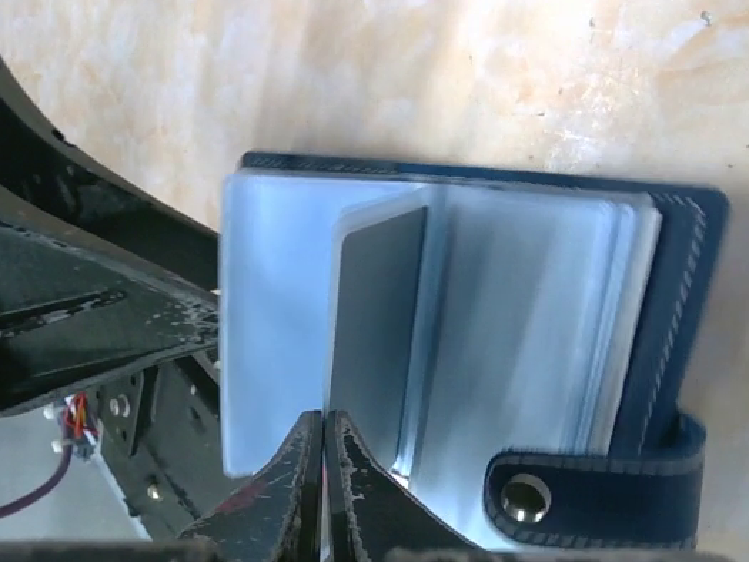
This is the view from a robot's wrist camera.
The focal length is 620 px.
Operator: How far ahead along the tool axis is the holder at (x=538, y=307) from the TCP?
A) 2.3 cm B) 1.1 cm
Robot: A
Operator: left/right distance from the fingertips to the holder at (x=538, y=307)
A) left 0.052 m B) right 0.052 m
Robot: B
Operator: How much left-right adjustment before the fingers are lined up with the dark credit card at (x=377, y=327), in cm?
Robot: right 1.3 cm
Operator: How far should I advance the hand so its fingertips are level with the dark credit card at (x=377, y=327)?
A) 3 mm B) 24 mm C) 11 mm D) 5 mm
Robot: B
